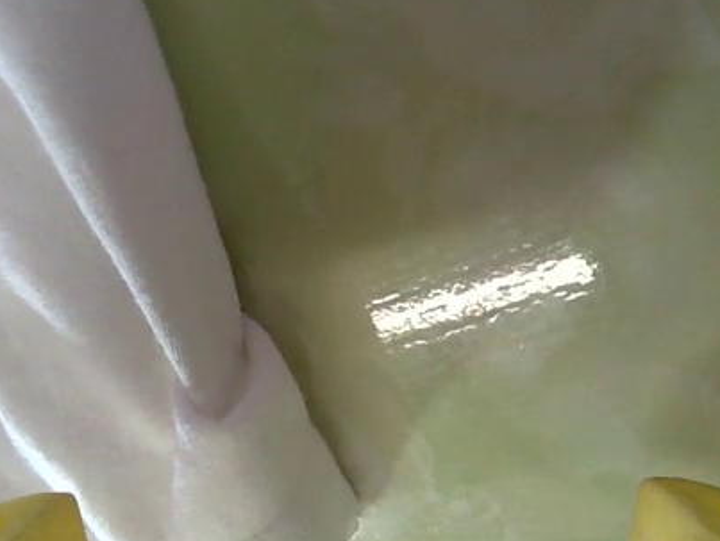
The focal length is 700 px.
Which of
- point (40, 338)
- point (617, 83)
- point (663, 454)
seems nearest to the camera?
point (617, 83)

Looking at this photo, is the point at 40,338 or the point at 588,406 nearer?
the point at 588,406

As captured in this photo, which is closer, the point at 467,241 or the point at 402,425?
the point at 467,241

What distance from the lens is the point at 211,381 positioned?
0.110 metres

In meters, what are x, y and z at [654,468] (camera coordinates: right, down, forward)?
(0.044, 0.030, 0.106)

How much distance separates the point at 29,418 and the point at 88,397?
0.051ft

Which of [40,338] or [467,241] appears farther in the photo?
[40,338]

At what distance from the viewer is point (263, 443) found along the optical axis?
11.4 centimetres

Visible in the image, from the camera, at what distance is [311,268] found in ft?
0.371

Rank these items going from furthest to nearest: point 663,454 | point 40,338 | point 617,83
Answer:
point 40,338, point 663,454, point 617,83

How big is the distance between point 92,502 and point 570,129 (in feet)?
0.351

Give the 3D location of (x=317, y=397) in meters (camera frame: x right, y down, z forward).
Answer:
(-0.008, 0.023, 0.126)

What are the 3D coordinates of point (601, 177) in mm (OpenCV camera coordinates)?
(31, -12, 89)

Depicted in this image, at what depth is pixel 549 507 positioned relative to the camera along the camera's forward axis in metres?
0.117

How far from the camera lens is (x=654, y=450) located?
10.4 centimetres

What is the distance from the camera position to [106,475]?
0.423 feet

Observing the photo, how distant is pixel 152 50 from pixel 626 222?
0.239 ft

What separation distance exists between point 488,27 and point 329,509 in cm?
8.4

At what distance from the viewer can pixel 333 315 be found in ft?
0.379

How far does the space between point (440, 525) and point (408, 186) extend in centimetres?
6.6

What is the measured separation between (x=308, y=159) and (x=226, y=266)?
0.024m

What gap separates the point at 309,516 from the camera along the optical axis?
12.0cm

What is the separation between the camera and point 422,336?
11.1 cm
